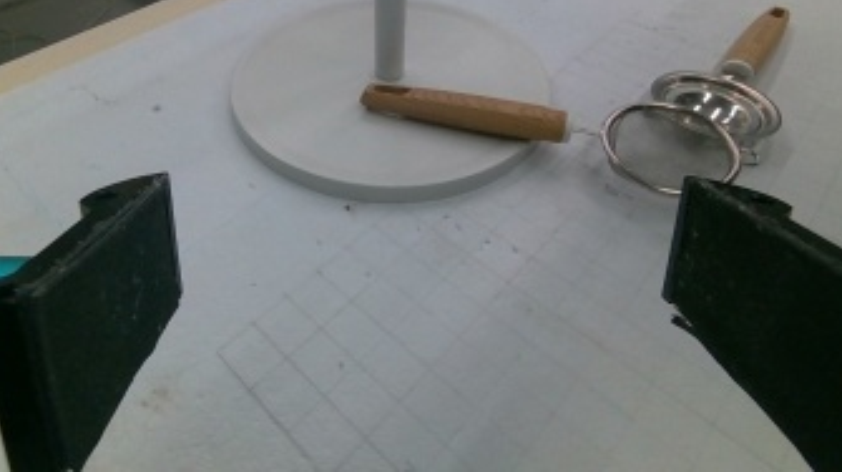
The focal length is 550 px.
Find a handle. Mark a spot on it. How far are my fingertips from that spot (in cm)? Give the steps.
Where the fingertips would meet: pixel (413, 206), depth ≈ 11.4 cm
Handle: pixel (461, 111), depth ≈ 31.3 cm
Forward = object depth − fingertip depth = 31.3 − 11.4 = 19.9 cm
Right of the fingertips ≈ 4.4 cm
Down from the fingertips ≈ -4.1 cm
Straight-line distance = √(forward² + right² + down²) = √(19.9² + 4.4² + (-4.1)²) = 20.8 cm
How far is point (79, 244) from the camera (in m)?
0.06
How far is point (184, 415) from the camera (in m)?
0.22
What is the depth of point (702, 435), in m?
0.21
